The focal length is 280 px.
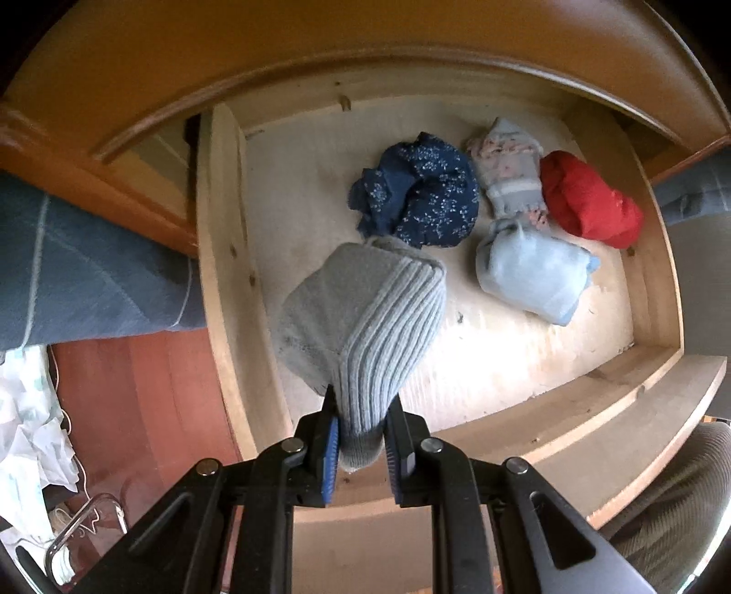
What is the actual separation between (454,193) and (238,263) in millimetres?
140

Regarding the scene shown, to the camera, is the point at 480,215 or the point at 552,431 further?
the point at 480,215

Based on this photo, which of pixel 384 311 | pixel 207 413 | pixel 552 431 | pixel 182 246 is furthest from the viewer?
pixel 207 413

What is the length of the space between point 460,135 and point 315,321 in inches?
7.64

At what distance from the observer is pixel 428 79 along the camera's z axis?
185mm

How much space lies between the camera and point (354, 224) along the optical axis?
0.18 m

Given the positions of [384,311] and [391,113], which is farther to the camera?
[391,113]

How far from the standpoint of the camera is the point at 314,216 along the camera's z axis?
0.597ft

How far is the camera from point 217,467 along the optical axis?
0.202 feet

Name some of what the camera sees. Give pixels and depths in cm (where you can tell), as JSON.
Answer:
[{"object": "reddish floor", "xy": [133, 392], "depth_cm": 44.3}, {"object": "open wooden drawer", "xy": [214, 255], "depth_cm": 13.9}, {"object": "blue cloth", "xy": [82, 273]}]

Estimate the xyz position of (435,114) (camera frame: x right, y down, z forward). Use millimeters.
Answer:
(61, -166, 185)

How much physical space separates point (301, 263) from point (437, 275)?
0.11 m

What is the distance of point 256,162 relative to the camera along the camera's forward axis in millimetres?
184

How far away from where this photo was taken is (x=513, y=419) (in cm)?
16.1

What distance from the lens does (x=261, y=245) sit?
0.595ft

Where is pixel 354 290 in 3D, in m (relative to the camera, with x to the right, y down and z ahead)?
(-0.002, -0.008, 0.095)

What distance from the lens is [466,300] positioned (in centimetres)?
18.0

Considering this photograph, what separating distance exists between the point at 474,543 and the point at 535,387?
0.588 feet
